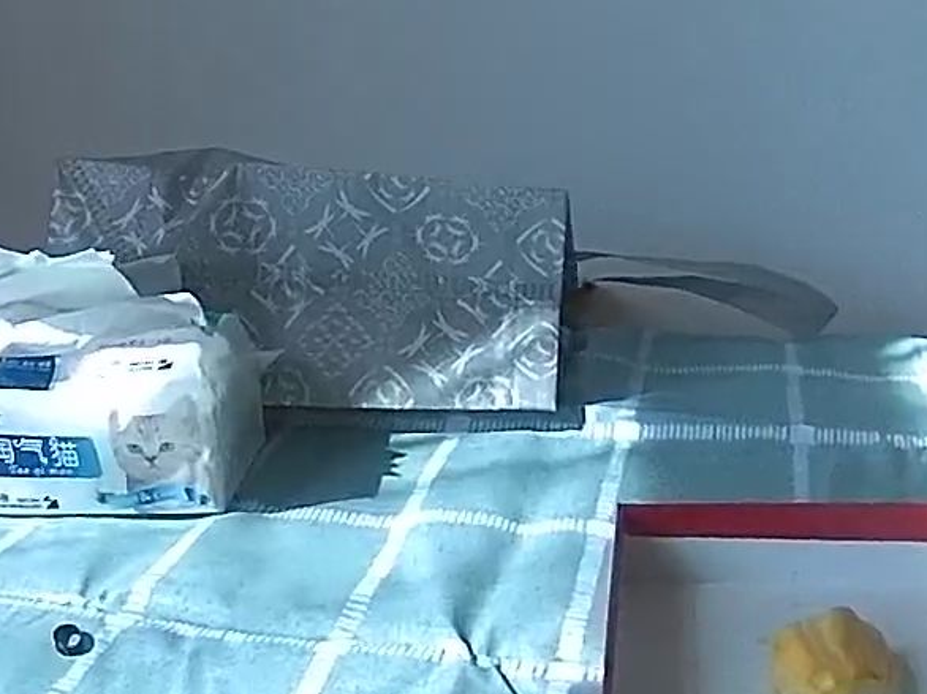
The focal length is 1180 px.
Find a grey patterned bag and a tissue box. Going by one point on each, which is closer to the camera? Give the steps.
Grey patterned bag: pixel (389, 293), depth ≈ 61.4 cm
Tissue box: pixel (152, 429), depth ≈ 52.0 cm
Comparison: 52.0 < 61.4
Closer: tissue box
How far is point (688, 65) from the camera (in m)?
0.816
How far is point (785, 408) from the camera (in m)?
0.612
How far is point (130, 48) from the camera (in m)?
0.909
